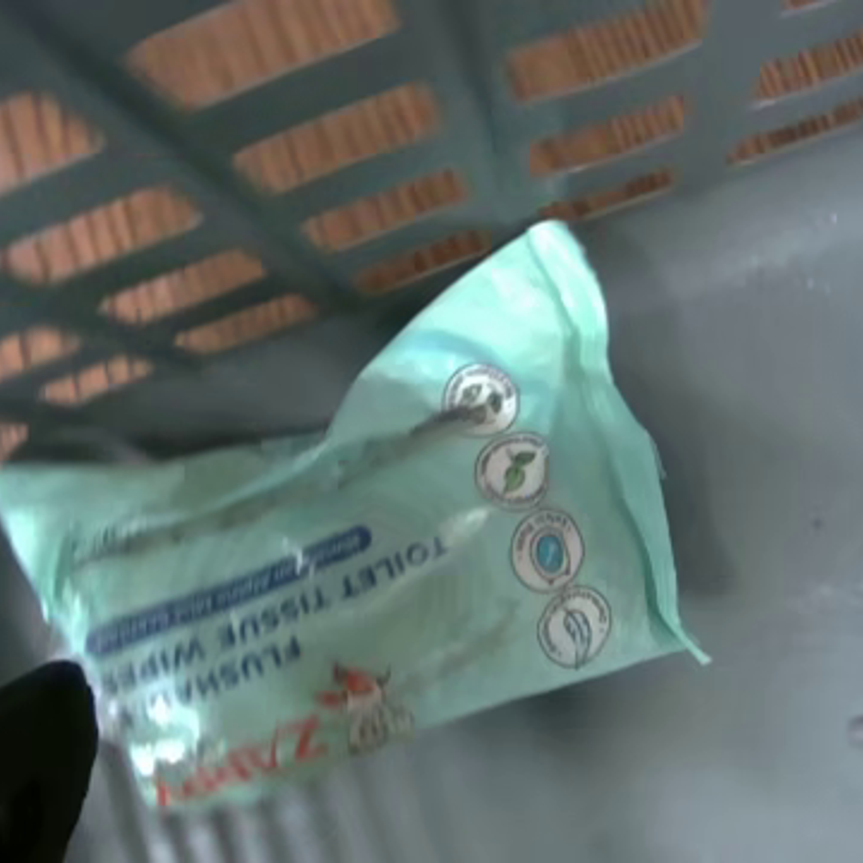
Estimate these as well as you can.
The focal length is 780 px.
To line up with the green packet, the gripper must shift left.
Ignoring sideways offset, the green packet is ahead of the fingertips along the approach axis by 39 mm.
